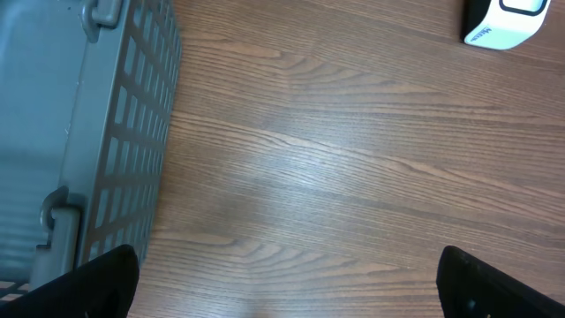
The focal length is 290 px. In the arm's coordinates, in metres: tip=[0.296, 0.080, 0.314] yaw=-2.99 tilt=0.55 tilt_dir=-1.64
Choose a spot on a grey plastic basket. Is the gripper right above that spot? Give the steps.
Grey plastic basket: pixel (89, 71)
Where the gripper would land: (254, 200)
Gap right in the image ≈ -0.101 m
Gap up in the image ≈ 0.087 m
Image right, in the arm's axes = (cos(yaw), sin(yaw)) = (cos(-2.99), sin(-2.99)) = (-0.989, -0.151)
Image up, in the arm's axes = (-sin(yaw), cos(yaw)) = (0.151, -0.989)
Move = gap right × image right + gap up × image up = -0.101 × (-0.989, -0.151) + 0.087 × (0.151, -0.989) = (0.113, -0.071) m
Target = tip + move = (0.296, 0.080) + (0.113, -0.071) = (0.409, 0.009) m
Distance to move = √(0.113² + (-0.071)²) = 0.133 m
Lined up (within 0.02 m)? 0.133 ≥ 0.02, so no
